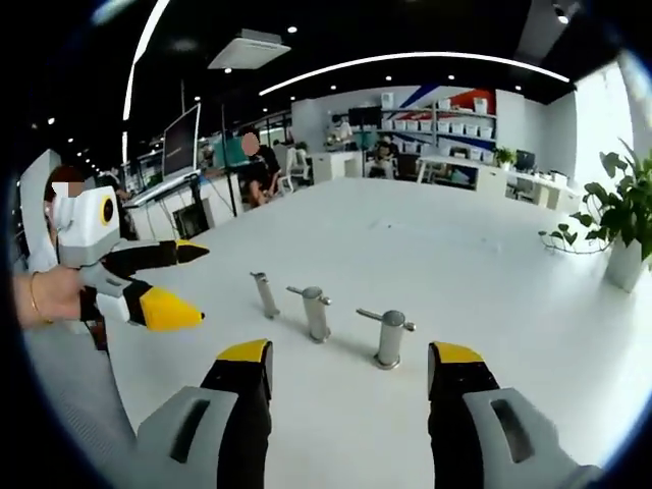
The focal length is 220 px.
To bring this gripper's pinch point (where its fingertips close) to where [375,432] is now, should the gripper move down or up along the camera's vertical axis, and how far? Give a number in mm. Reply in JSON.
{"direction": "down", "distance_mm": 86}

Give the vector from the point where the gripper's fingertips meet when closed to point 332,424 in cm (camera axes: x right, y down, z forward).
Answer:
(-1.0, 8.3, 1.0)

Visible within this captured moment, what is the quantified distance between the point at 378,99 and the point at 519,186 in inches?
148.67

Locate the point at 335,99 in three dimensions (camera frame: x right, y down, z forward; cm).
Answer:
(-10.0, -394.4, 470.9)

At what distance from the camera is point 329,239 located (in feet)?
1.47

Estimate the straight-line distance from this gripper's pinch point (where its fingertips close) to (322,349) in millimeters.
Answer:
98

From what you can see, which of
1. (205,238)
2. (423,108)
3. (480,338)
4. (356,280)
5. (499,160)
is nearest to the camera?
(480,338)

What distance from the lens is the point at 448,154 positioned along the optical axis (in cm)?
400.3

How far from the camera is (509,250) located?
0.36 meters

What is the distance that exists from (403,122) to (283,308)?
5279mm

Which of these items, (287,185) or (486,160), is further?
(486,160)

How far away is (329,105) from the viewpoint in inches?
190.32

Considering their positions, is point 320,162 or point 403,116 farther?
point 403,116

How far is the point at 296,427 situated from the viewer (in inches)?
5.21

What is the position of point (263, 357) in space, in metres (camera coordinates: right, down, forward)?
(-0.035, 0.050, 0.087)

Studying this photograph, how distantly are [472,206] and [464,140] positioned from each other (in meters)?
4.41

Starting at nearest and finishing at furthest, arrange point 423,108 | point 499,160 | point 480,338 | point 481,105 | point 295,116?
point 480,338
point 499,160
point 481,105
point 423,108
point 295,116

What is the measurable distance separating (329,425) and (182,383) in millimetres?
163

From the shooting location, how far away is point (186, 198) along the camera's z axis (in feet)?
5.21

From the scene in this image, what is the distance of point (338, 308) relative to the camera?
0.27m

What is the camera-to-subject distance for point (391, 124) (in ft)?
14.63

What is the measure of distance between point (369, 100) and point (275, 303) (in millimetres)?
5673

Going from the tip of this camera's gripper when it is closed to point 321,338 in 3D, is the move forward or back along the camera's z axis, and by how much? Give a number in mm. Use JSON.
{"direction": "forward", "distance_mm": 93}

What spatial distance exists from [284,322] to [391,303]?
137mm

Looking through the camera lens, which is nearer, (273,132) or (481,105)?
(481,105)

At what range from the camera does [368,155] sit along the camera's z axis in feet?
13.14

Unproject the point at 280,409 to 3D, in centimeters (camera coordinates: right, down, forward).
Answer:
(-5.2, 14.1, 14.8)
